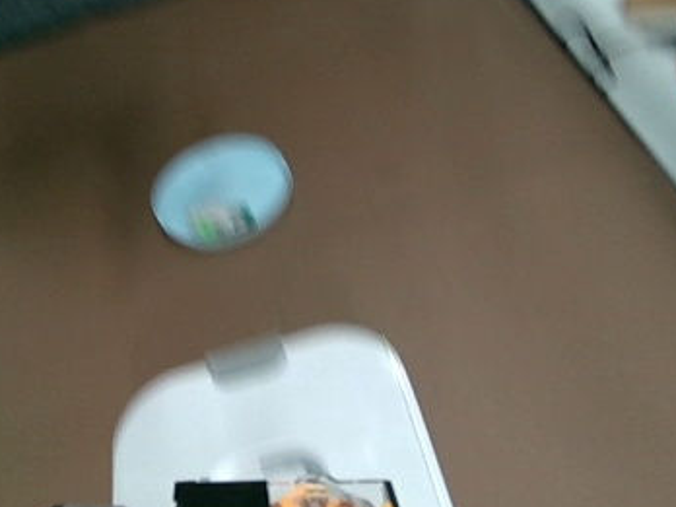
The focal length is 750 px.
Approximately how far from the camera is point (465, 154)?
96.8 cm

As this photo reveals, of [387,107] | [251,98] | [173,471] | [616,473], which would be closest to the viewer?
[173,471]

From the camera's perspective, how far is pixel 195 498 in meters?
0.137

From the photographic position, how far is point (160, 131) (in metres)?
1.148

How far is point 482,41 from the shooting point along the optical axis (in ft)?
3.715

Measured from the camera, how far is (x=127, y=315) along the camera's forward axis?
2.927 feet

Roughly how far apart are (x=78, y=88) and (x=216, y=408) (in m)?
0.895

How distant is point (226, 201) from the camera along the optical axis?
97.7 cm

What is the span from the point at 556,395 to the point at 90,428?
18.91 inches

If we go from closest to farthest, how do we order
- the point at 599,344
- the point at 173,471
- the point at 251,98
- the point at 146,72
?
the point at 173,471
the point at 599,344
the point at 251,98
the point at 146,72

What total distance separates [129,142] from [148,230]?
21.7 centimetres

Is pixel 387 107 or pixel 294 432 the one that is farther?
pixel 387 107

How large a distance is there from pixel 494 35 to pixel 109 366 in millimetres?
723

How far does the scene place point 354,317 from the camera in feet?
2.693

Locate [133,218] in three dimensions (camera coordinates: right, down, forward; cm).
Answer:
(-28.1, -4.8, 101.6)

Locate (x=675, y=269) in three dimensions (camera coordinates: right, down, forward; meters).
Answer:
(0.341, 0.017, 0.785)

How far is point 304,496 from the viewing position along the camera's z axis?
0.143m

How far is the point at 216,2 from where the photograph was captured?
1.397m

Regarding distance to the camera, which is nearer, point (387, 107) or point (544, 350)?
point (544, 350)

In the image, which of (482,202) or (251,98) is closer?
(482,202)

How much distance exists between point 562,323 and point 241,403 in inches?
13.95

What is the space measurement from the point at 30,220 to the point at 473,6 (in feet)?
2.440

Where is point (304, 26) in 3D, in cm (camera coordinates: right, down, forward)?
(-5.8, -37.5, 126.9)
